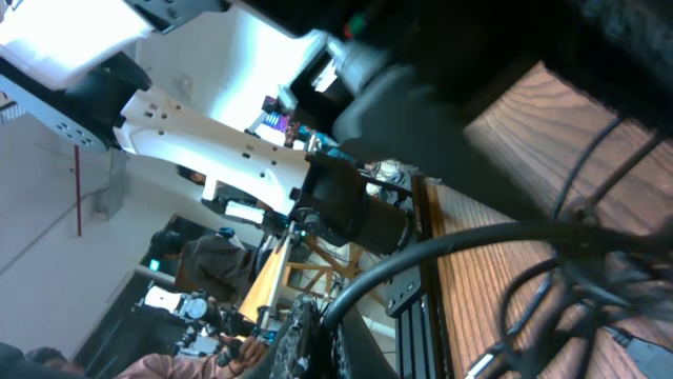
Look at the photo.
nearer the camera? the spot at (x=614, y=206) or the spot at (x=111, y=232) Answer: The spot at (x=614, y=206).
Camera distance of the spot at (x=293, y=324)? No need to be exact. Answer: 0.07 m.
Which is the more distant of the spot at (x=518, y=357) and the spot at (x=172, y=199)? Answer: The spot at (x=172, y=199).
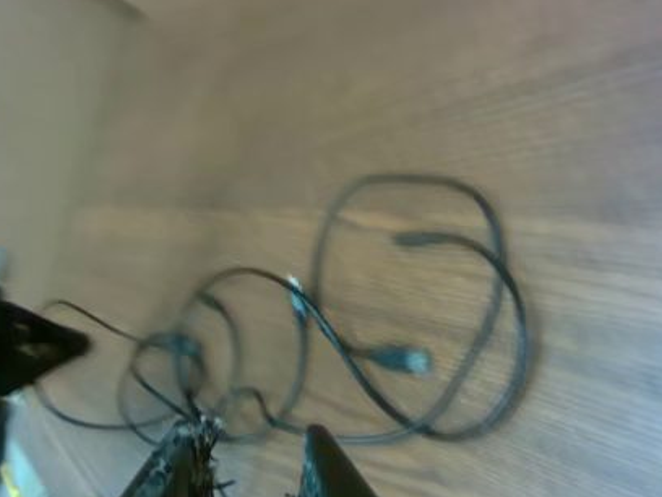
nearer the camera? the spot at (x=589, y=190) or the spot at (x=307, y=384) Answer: The spot at (x=589, y=190).
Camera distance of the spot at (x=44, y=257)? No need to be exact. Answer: 0.92 m.
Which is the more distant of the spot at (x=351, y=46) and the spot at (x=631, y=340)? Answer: The spot at (x=351, y=46).
